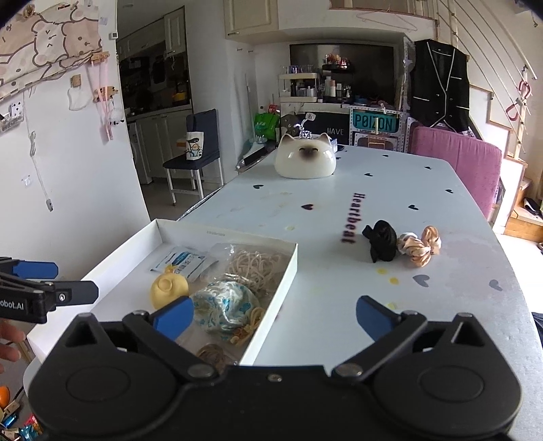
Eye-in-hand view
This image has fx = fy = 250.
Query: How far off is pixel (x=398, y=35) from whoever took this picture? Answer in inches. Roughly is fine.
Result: About 49 in.
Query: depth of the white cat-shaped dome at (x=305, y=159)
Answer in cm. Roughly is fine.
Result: About 65 cm.
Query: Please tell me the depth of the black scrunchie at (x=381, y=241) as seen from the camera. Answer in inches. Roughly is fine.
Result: About 15 in.
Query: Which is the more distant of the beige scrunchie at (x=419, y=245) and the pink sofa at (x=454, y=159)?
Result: The pink sofa.
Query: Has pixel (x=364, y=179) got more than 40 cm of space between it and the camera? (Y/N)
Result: Y.
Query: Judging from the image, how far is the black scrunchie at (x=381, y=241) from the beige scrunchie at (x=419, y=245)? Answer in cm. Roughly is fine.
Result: About 6 cm.
